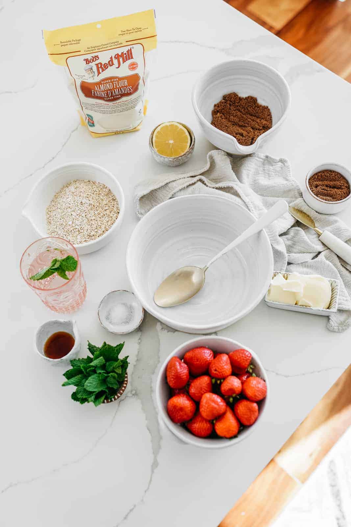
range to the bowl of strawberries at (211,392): 793 mm
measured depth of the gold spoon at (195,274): 905 mm
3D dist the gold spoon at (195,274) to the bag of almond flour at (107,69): 346 mm
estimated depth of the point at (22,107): 1094 mm
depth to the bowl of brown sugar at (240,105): 1037 mm
